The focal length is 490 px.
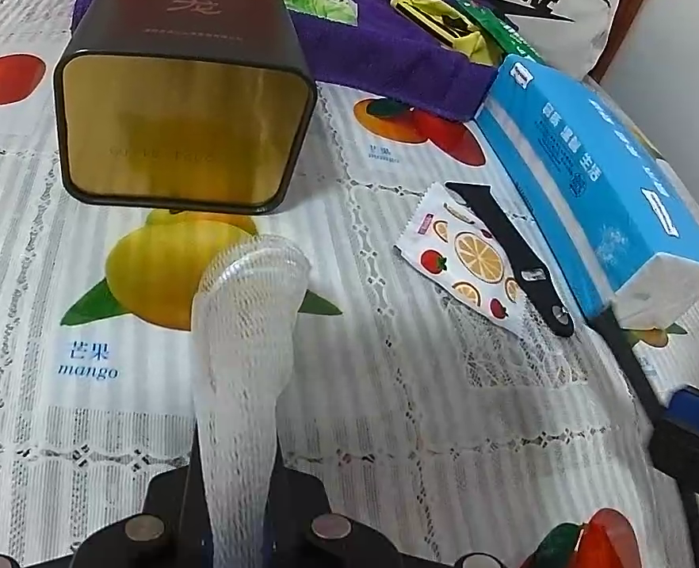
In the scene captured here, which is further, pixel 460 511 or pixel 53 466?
pixel 460 511

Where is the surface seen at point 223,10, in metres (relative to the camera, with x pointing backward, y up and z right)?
(-0.148, 0.097, -0.039)

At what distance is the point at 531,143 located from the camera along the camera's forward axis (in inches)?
10.00

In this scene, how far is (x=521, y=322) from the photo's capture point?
197 mm

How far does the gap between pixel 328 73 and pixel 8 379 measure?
0.229 meters

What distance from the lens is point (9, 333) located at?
11.4cm

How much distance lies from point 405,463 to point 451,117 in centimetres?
22.2

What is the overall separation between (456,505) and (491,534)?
0.054 feet

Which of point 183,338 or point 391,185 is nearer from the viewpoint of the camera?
point 183,338

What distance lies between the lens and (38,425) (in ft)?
0.337

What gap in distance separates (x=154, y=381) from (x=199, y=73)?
0.090m

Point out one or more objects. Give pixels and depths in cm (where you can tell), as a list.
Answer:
- white foam net sleeve (248, 330)
- dark tin box (185, 108): 13.7 cm

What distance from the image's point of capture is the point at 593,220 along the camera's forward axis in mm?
213

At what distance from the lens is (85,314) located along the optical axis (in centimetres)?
12.8

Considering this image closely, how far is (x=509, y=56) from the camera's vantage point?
0.868ft

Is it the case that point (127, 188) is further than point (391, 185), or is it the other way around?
point (391, 185)

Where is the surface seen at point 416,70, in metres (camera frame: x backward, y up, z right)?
(-0.268, 0.125, 0.045)

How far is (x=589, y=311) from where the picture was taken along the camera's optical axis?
0.216m
